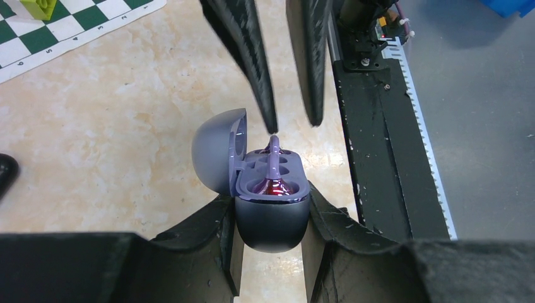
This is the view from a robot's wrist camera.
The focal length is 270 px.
Input: how much do we shift the wrist sideways to center the fingers on the lilac charging case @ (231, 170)
(in centimeters) Return JSON. Positive means left.
Output: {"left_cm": 1.4}
